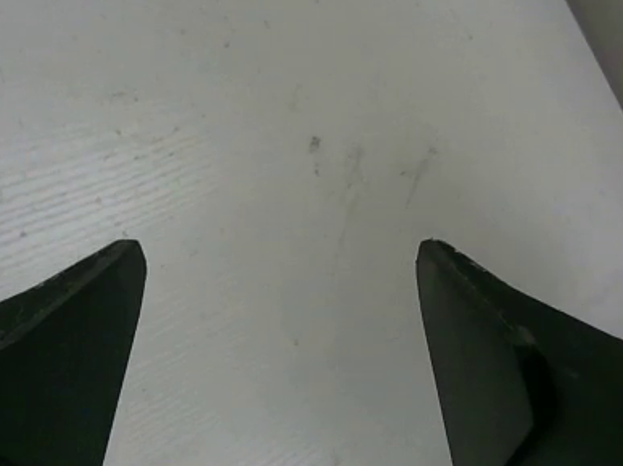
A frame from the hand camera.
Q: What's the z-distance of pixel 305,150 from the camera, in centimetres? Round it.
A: 36 cm.
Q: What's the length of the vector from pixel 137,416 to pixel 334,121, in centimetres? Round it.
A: 20 cm.
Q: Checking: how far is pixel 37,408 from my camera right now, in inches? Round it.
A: 4 in.
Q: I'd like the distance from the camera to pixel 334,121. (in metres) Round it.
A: 0.38 m.
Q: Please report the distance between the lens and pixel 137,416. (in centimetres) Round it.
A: 27 cm.
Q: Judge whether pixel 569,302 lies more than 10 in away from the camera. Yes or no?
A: Yes.
